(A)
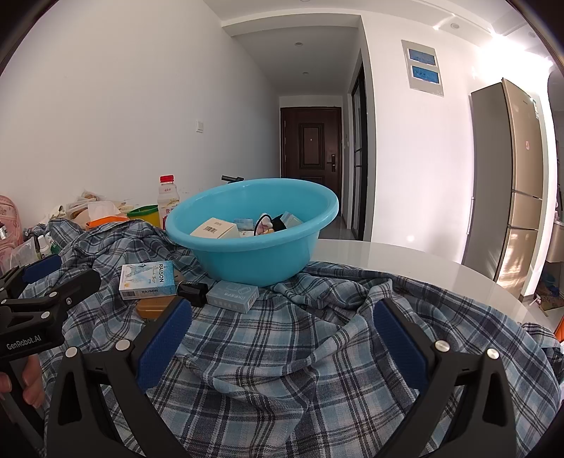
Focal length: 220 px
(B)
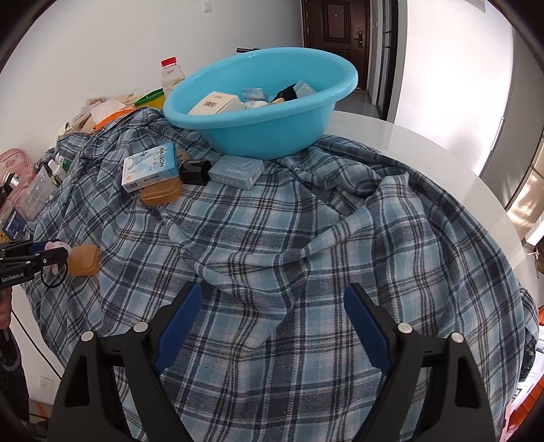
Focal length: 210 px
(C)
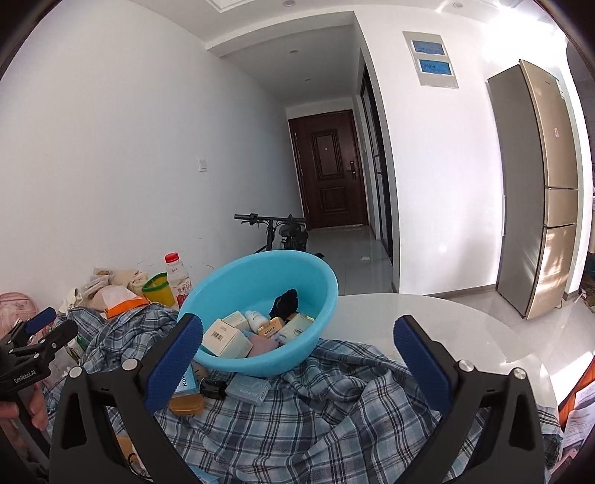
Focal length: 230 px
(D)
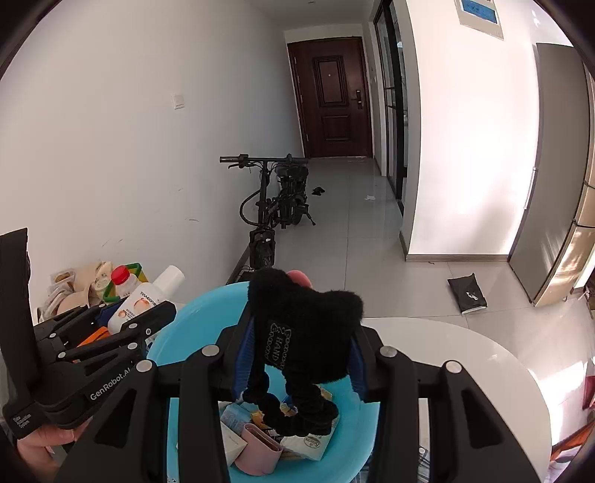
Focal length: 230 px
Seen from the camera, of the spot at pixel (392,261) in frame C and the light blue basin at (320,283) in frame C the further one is the spot at pixel (392,261) in frame C.
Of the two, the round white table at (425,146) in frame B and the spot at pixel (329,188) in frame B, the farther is the round white table at (425,146) in frame B.
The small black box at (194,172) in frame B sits 26.9 centimeters from the camera.
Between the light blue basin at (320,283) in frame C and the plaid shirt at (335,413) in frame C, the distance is 23.8 centimeters.
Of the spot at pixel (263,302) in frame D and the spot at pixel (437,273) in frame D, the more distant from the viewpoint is the spot at pixel (437,273) in frame D.
